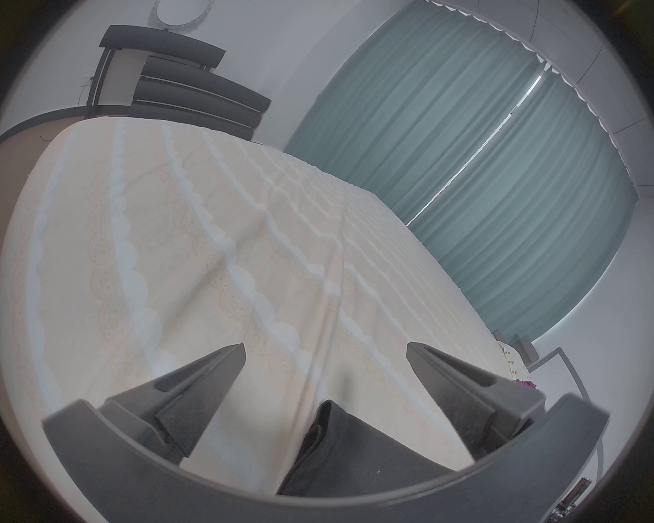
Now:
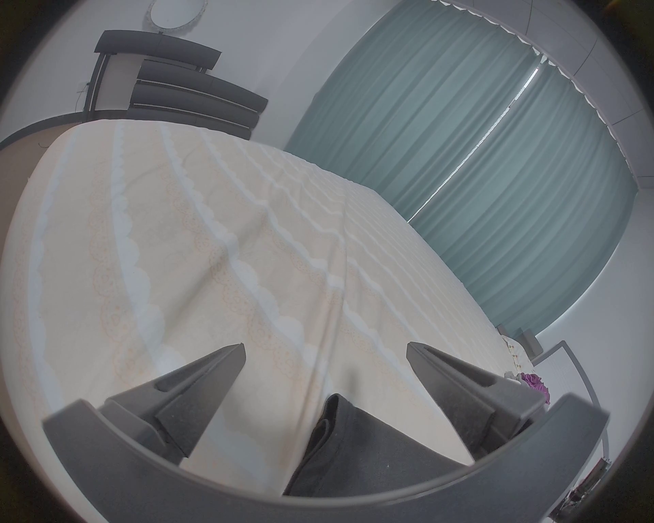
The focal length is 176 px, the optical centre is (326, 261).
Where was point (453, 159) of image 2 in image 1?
[453, 164]
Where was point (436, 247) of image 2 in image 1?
[434, 252]
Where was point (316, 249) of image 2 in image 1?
[314, 254]
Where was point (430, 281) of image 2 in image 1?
[427, 287]
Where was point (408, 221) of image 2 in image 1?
[406, 225]
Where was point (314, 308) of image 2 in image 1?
[309, 315]
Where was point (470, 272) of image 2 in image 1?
[468, 277]
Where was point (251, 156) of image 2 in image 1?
[252, 158]
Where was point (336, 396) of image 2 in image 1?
[329, 403]
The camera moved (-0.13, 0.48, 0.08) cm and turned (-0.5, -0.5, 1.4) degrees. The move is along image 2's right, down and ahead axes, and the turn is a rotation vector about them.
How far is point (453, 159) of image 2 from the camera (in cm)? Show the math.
Same point in image 1: (453, 164)
Lens distortion: too large to triangulate
Depth ≈ 107.8 cm
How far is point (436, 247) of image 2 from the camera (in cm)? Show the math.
Same point in image 1: (434, 252)
Lens distortion: too large to triangulate
Depth ≈ 130.6 cm
